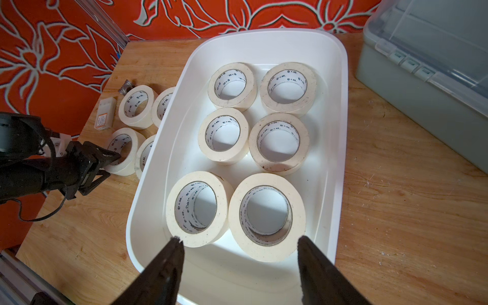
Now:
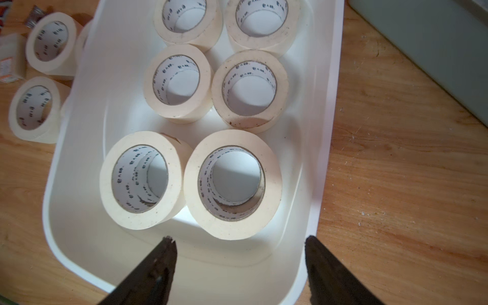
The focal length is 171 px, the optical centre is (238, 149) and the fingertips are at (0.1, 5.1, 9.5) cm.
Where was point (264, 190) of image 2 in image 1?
[291, 223]
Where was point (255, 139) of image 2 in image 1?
[283, 181]
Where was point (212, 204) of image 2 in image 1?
[248, 231]
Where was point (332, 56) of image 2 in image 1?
[341, 118]
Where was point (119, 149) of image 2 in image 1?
[182, 183]
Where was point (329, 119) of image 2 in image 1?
[341, 166]
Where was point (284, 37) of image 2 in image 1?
[305, 104]
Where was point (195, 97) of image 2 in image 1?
[236, 146]
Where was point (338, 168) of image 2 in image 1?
[356, 209]
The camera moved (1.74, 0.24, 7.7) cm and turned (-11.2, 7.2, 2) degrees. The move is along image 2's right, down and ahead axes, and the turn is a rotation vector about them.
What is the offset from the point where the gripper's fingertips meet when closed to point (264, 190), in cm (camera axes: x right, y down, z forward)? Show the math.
Same point in image 1: (291, 223)
Lens distortion: small
Without the rotation = (291, 223) rotated by (11.2, -7.2, -2) degrees = (268, 183)
Parallax in y = 183 - 190 = -7 px, too small to triangulate
Depth by eye ≈ 19.7 cm
Right of the camera ≈ 2.9 cm
Down from the camera ≈ 4.4 cm
From the fingertips = (right, down, depth) - fingertips = (2.9, 4.4, 19.7) - (0.1, 5.1, 9.5) = (2.8, -0.7, 10.2) cm
Would the fingertips close on that exact spot? no
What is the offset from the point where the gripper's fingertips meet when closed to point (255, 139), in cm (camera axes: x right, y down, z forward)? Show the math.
Same point in image 1: (283, 181)
Lens distortion: small
Without the rotation = (283, 181) rotated by (11.2, -7.2, -2) degrees = (261, 146)
Parallax in y = 146 - 139 = 7 px, too small to triangulate
Depth by eye ≈ 20.4 cm
Right of the camera = (x - centre x) * depth / focal length = (255 - 238) * 20.4 / 171 = 2.0 cm
Down from the camera = (y - centre y) * depth / focal length = (139 - 149) * 20.4 / 171 = -1.2 cm
From the fingertips = (right, down, depth) - fingertips = (2.0, -1.2, 20.4) - (0.1, 5.1, 9.5) = (1.9, -6.3, 10.9) cm
Would the fingertips close on that exact spot? no
